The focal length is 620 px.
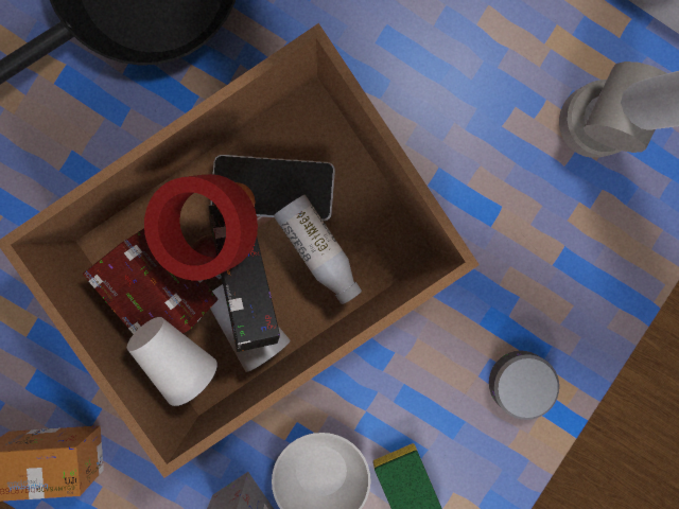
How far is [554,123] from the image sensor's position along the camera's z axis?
0.811 meters

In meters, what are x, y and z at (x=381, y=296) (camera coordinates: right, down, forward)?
(0.053, 0.053, 0.780)

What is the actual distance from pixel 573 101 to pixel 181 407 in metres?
0.628

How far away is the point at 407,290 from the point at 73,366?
45.3cm

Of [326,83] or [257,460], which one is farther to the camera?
[257,460]

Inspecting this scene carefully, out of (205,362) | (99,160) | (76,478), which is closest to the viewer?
(205,362)

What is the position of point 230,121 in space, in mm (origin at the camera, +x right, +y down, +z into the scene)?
(-129, -158, 728)

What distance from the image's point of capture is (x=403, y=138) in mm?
806

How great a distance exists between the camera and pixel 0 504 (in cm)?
166.2

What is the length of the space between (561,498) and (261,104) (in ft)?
4.817

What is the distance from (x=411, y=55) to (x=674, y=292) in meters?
1.260

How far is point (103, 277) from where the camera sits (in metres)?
0.683

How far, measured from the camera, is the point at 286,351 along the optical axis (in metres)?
0.812

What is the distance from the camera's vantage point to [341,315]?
31.96 inches

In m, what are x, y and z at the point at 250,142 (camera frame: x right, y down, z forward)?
(-0.115, -0.145, 0.798)

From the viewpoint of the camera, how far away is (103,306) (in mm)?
748

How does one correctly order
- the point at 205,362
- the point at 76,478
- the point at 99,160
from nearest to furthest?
1. the point at 205,362
2. the point at 76,478
3. the point at 99,160

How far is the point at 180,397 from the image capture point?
0.672 meters

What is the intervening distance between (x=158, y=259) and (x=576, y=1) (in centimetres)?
62.2

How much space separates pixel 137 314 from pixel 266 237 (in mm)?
196

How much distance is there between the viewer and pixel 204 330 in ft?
2.651
